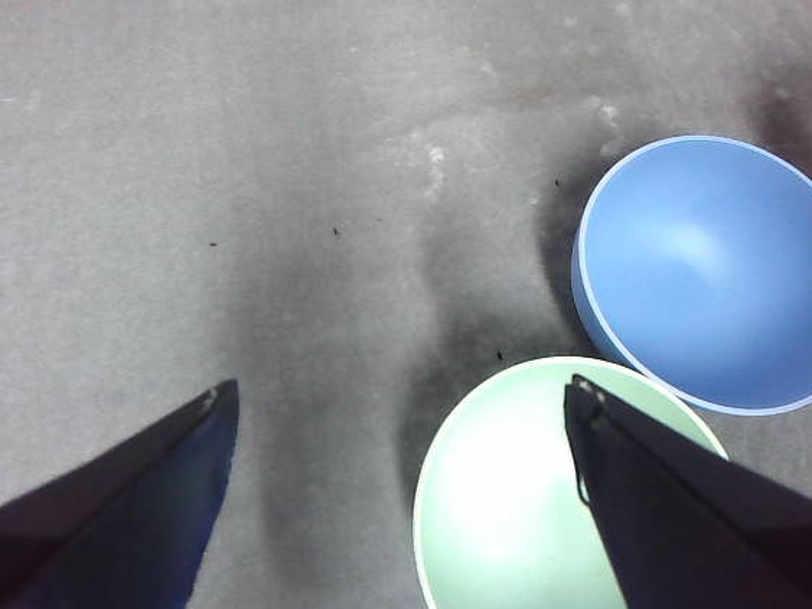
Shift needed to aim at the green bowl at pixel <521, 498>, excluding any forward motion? right: 6.2 cm and down: 16.5 cm
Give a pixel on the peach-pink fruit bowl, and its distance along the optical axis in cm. no peach-pink fruit bowl in view
